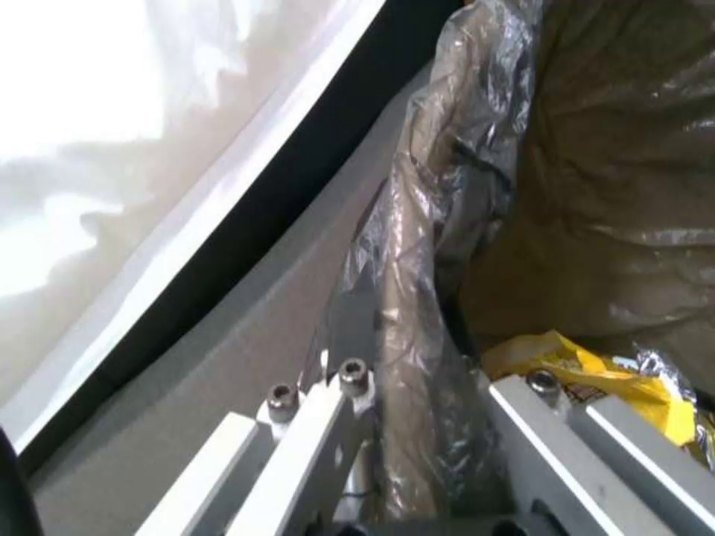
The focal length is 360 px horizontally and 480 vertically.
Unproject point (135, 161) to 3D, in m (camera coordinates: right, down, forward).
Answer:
(-0.173, -0.063, 0.284)

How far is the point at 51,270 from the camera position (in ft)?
0.90

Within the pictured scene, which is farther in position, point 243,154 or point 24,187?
point 243,154

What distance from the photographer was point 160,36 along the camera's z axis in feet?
0.87

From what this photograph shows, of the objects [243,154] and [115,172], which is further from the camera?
[243,154]

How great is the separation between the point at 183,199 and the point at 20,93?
0.390 ft

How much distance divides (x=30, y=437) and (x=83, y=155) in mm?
212

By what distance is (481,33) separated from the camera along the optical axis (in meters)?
0.13

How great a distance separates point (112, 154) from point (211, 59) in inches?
3.68

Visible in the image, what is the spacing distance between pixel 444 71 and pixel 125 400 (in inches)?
17.05

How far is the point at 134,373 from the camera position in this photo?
405 mm

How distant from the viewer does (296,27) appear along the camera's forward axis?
33.6cm

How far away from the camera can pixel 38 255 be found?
0.867ft

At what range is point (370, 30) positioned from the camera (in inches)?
15.13

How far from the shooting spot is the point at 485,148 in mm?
132

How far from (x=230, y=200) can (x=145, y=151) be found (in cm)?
8.7

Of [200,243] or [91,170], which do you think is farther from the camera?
[200,243]

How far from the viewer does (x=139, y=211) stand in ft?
0.99

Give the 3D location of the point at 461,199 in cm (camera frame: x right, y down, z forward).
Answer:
(3.7, -1.8, 13.0)

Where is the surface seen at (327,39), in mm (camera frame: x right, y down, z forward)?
(-29, -171, 363)

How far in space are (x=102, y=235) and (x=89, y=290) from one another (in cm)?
4.1
